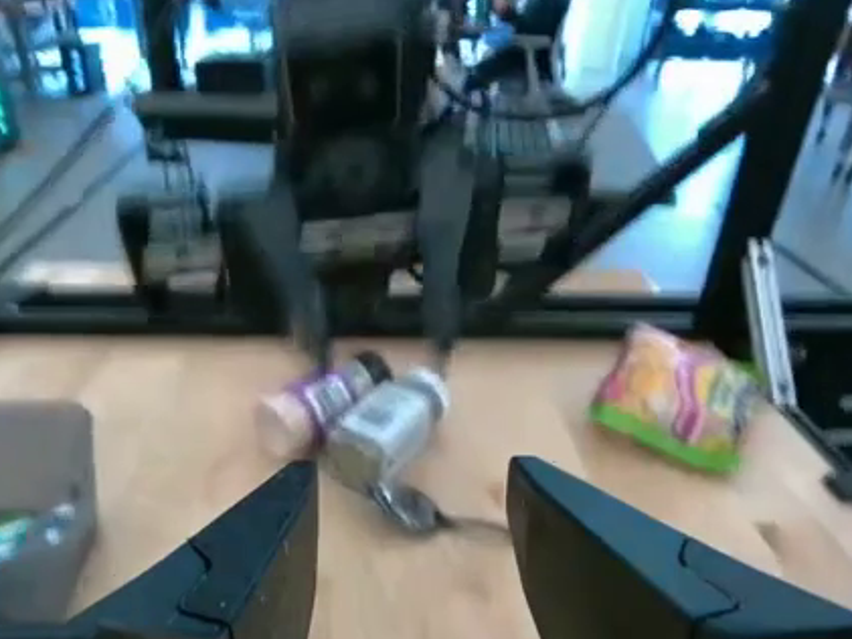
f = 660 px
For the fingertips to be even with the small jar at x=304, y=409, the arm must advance 33.1 centimeters.
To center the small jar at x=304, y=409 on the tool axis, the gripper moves 4.2 centimeters left and 13.4 centimeters down.
